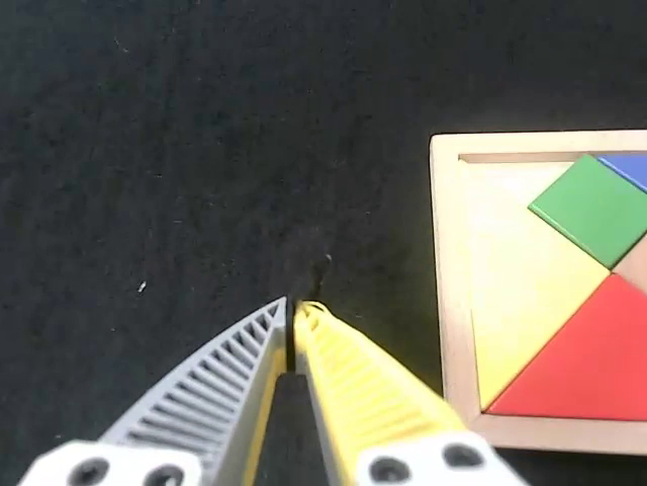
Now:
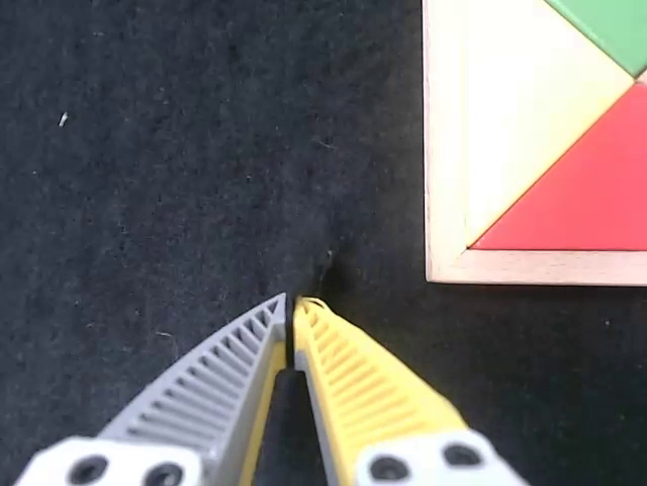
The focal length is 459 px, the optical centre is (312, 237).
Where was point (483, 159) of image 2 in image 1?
[490, 333]
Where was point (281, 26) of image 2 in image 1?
[322, 221]
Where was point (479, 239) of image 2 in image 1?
[492, 404]
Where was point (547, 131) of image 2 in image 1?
[542, 311]
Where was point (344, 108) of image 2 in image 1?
[371, 285]
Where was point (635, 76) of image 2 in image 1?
[610, 268]
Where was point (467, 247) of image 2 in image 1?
[482, 411]
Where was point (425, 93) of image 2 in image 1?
[437, 276]
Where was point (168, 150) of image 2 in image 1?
[224, 314]
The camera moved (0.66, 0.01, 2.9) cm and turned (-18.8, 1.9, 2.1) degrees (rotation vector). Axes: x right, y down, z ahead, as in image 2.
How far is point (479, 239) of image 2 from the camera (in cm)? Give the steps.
Same point in image 1: (492, 404)
Lens distortion: small
Corrected for the turn = (492, 404) rotated by (18.8, -1.9, -2.1) degrees = (468, 240)
Shift in x = 468 − 479 = -11 px
Pixels from centre = 468 − 312 = 156 px
Depth = (focal length × move right − pixels from centre × move ahead) / shift = (459 × 0.66 − 156 × 2.9) / (-11) = (302.94 − 452.4) / (-11) = -149.46 / (-11) = 13.6 cm
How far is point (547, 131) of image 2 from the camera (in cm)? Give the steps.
Same point in image 1: (542, 311)
Lens distortion: small
Corrected for the turn = (542, 311) rotated by (18.8, -1.9, -2.1) degrees = (524, 151)
Shift in x = 524 − 547 = -23 px
Pixels from centre = 524 − 312 = 212 px
Depth = (focal length × move right − pixels from centre × move ahead) / shift = (459 × 0.66 − 212 × 2.9) / (-23) = (302.94 − 614.8) / (-23) = -311.86 / (-23) = 13.6 cm
